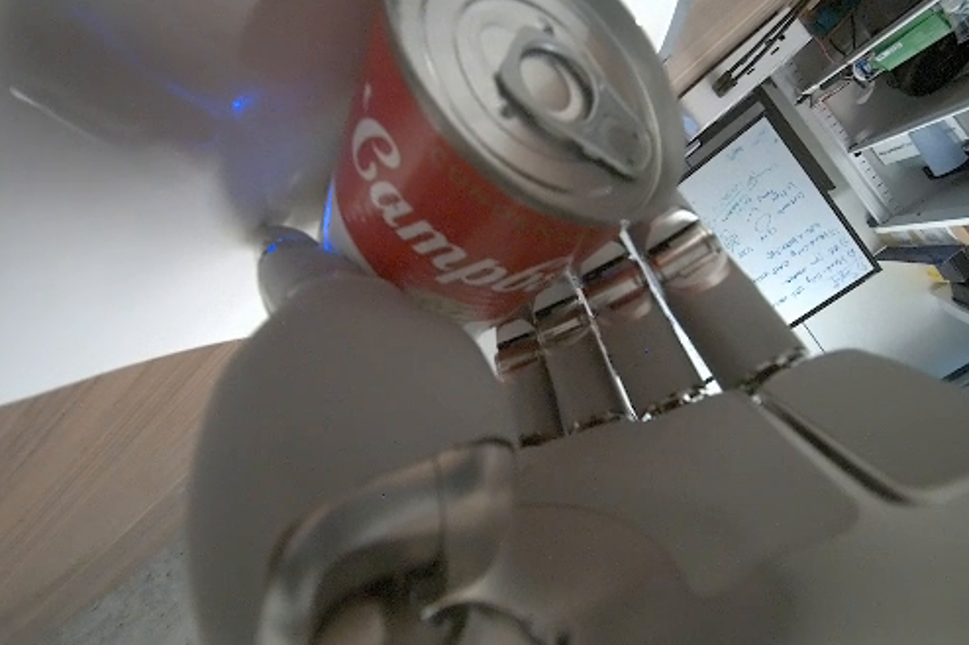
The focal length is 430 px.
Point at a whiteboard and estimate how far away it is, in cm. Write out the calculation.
Position in the image: (752, 195)
Opposite edges: (720, 150), (832, 299)
Size in the image = √((832 − 720)² + (299 − 150)²) = 186 px
Real size ≈ 78.2 cm
Distance = focal length × real size / size in the image = 430 × 78.2 / 186 = 180.8 cm
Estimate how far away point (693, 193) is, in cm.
198.8
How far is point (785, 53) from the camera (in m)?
0.51
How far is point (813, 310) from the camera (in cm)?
194.4
